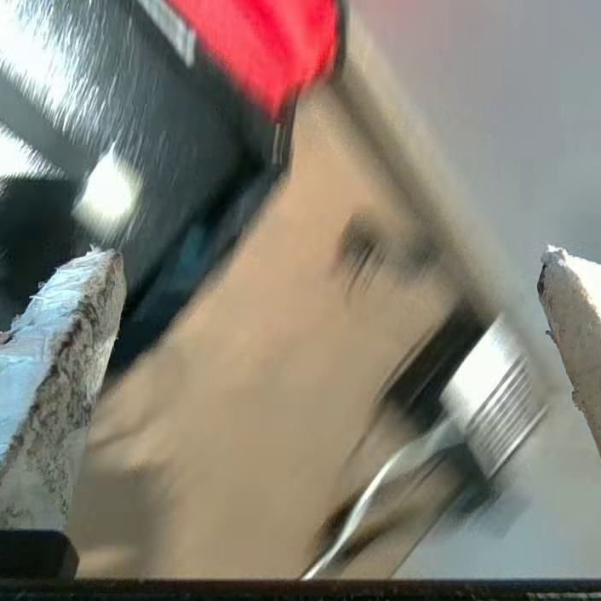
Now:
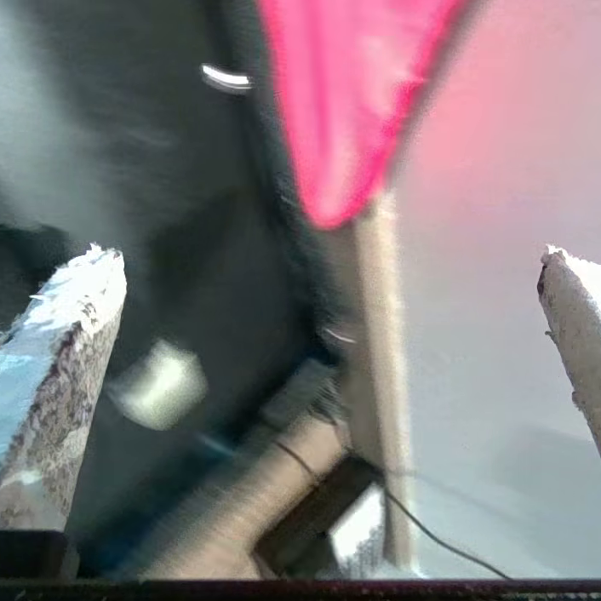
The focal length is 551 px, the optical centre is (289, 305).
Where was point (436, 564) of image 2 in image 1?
hidden
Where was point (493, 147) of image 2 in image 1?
out of view
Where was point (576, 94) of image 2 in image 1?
out of view
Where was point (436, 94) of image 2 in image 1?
out of view
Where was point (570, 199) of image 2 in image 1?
out of view
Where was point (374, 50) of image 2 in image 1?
out of view
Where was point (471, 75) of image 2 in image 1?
out of view
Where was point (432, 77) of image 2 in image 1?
out of view
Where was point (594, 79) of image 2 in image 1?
out of view
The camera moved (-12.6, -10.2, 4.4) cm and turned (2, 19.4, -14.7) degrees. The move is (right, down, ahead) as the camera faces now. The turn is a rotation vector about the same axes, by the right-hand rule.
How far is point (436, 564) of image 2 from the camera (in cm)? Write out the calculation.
In image 1: hidden, so can't triangulate
Estimated depth: about 69.9 cm
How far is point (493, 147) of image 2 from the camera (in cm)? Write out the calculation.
In image 1: out of view, so can't triangulate
Estimated depth: about 32.6 cm
